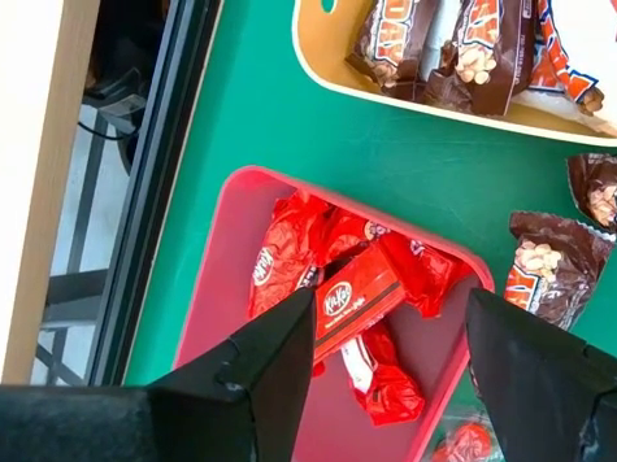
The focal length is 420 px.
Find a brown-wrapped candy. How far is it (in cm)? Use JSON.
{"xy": [563, 252], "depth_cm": 17.5}
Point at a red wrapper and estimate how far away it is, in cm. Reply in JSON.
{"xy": [386, 391], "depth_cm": 22.0}
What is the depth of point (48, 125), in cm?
32.0
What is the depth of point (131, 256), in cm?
29.7
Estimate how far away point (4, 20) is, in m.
0.33
